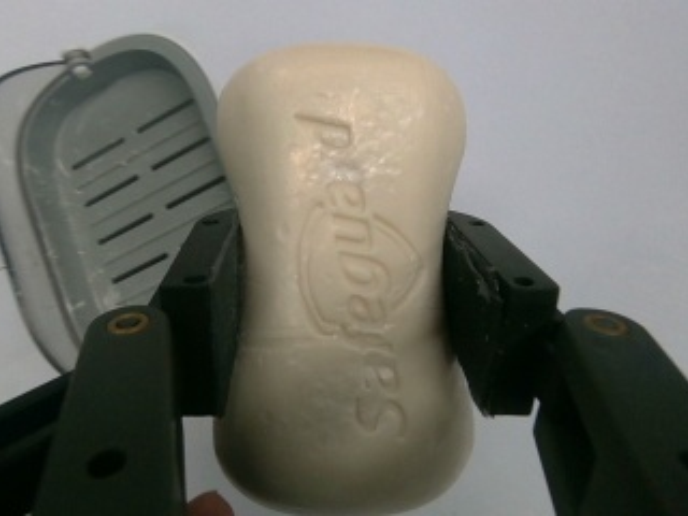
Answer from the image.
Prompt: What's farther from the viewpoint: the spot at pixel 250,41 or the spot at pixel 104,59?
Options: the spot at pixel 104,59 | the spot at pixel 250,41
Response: the spot at pixel 250,41

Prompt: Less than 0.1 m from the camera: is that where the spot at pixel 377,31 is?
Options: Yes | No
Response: No

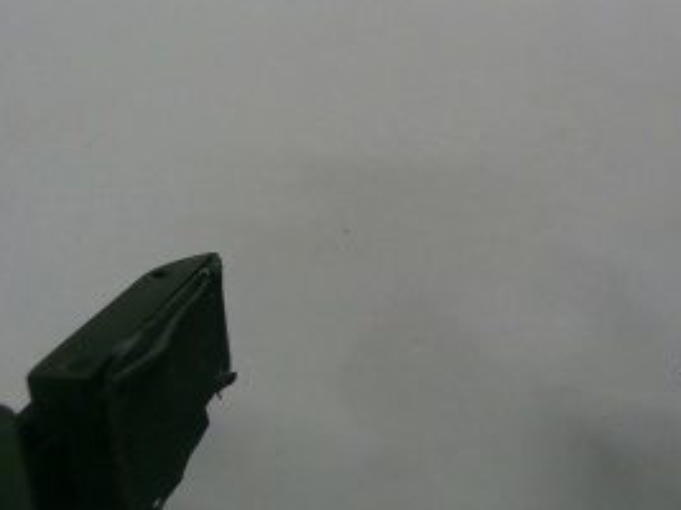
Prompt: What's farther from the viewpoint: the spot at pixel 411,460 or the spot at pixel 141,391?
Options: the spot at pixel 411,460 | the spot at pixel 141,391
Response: the spot at pixel 411,460

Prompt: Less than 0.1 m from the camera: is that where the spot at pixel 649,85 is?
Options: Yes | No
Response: No

